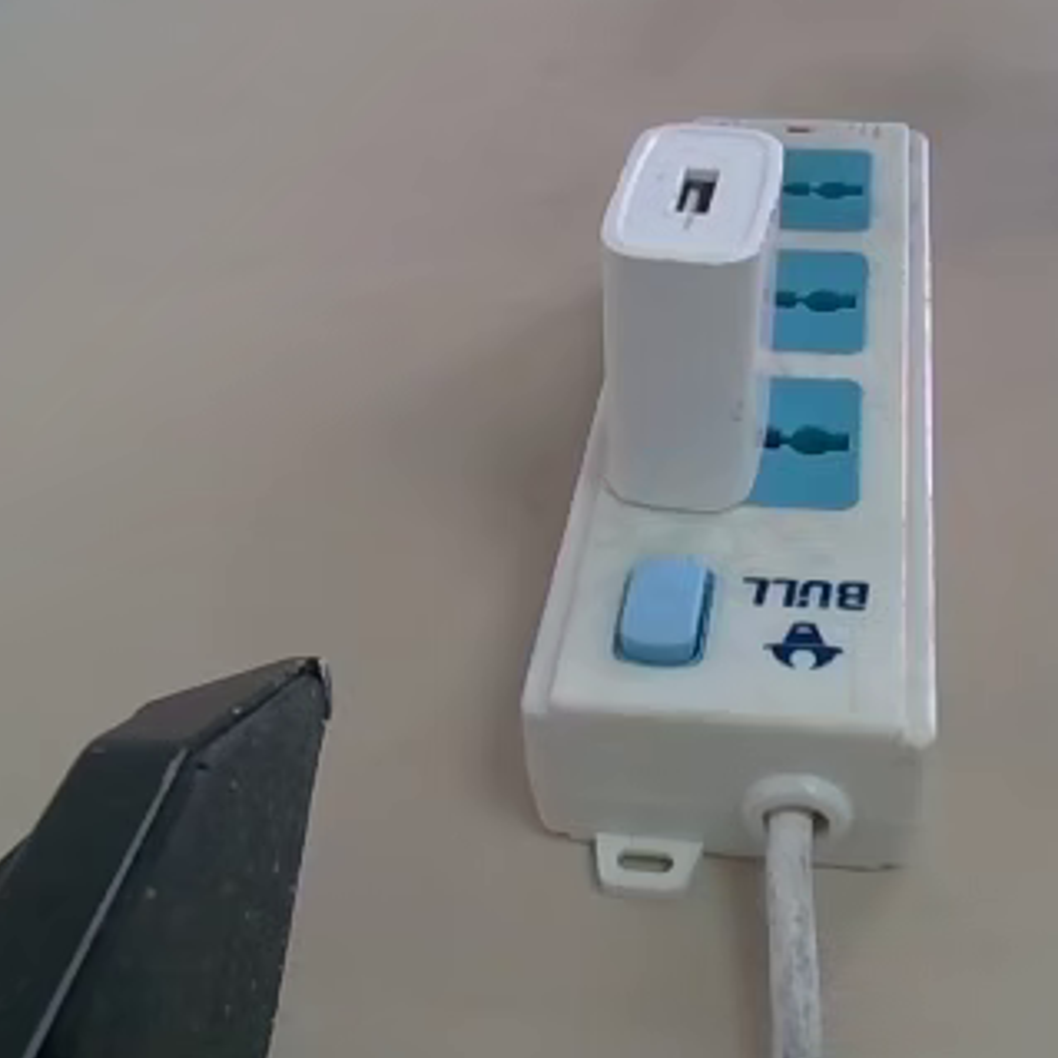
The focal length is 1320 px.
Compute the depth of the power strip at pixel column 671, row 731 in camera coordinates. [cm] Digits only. 17.6
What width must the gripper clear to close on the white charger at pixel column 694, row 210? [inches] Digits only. 0.9
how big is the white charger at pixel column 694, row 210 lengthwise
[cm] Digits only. 5.6
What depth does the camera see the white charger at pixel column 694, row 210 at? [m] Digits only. 0.176
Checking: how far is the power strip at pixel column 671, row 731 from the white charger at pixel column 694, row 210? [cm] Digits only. 7.0
